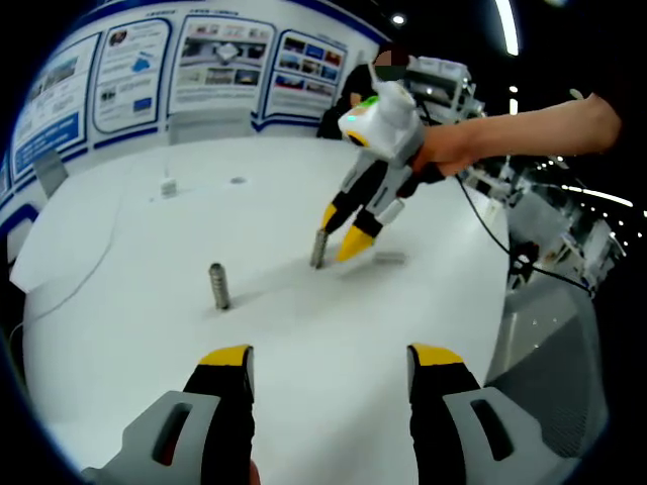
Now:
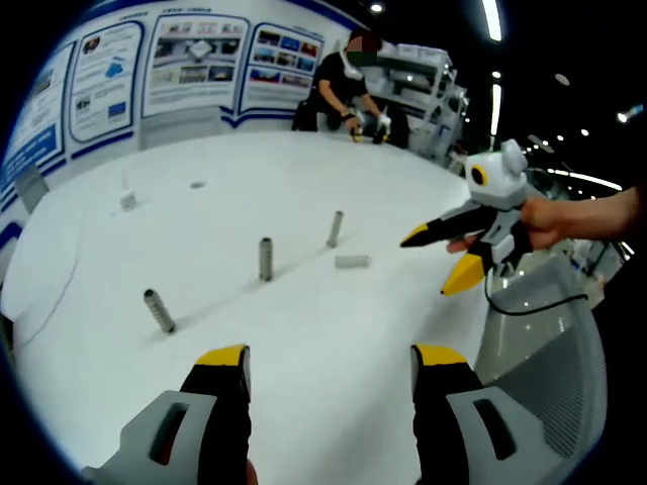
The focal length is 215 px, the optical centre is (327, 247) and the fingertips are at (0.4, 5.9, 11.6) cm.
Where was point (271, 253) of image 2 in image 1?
[323, 243]
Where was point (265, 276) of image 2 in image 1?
[316, 263]
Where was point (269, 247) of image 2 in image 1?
[325, 237]
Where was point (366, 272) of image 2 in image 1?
[403, 269]
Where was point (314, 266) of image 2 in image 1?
[358, 259]
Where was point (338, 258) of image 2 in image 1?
[378, 253]
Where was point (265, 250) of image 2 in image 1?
[320, 239]
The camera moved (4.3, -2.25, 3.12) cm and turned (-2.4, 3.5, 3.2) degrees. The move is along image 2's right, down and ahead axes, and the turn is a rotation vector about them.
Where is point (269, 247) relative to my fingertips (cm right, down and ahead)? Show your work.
Match in image 1: (325, 237)
Lens distortion: small
With the camera's turn undone = (325, 237) rotated by (2.4, -3.5, -3.2) degrees = (311, 228)
Shift in x = 311 - 269 = 42 px
Pixels from centre = 311 - 327 = -16 px
Depth = (focal length * move right - pixels from centre * move ahead) / shift = (215 * 4.3 - (-16) * 3.12) / 42 = (924.5 - (-49.92)) / 42 = 974.42 / 42 = 23.2 cm
Right of the camera ≈ -6.4 cm
Down from the camera ≈ -0.1 cm
Offset = (right, down, depth) - fingertips = (-6.4, -0.1, 23.2) - (0.4, 5.9, 11.6) = (-6.8, -6.0, 11.6) cm
Would closing now pinch that exact spot? no
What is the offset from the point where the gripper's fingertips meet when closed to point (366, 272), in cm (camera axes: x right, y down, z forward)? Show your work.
Match in image 1: (403, 269)
Lens distortion: too large to triangulate
Depth ≈ 30.1 cm
Right of the camera = (x - centre x) * depth / focal length = (366 - 327) * 30.1 / 215 = 5.5 cm
Down from the camera = (y - centre y) * depth / focal length = (272 - 247) * 30.1 / 215 = 3.5 cm
Offset = (right, down, depth) - fingertips = (5.5, 3.5, 30.1) - (0.4, 5.9, 11.6) = (5.1, -2.4, 18.5) cm
Would closing now pinch that exact spot? no
